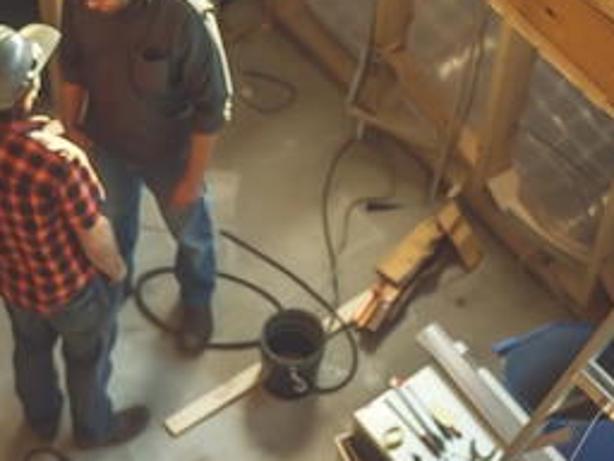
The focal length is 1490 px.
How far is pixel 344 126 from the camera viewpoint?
18.3 ft

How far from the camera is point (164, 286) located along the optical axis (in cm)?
510

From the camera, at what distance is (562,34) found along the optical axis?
99.4 inches

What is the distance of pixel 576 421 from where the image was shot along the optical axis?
4.11 meters

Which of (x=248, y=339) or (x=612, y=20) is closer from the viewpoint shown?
(x=612, y=20)

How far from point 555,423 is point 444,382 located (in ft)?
1.28

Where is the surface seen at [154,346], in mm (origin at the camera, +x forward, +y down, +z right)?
(4956, 390, -511)

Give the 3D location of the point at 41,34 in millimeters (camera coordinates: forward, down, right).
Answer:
(4082, -541, -732)

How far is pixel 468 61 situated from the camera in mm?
5011

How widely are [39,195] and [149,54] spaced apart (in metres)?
0.64

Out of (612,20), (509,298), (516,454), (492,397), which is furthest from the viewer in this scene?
(509,298)

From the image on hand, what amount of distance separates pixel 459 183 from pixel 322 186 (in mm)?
492

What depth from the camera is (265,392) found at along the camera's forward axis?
191 inches

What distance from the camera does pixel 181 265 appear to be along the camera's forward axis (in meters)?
4.83

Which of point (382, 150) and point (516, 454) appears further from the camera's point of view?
point (382, 150)

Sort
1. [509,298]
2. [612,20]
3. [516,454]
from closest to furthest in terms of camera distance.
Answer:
[612,20] → [516,454] → [509,298]

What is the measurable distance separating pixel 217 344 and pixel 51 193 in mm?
1362

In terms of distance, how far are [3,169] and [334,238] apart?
1809 millimetres

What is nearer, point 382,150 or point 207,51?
point 207,51

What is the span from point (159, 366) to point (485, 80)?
144 centimetres

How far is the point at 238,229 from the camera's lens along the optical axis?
17.3ft

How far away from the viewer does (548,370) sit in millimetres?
4613

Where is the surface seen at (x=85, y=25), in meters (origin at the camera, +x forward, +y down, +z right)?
(4.16, -0.58, -0.62)
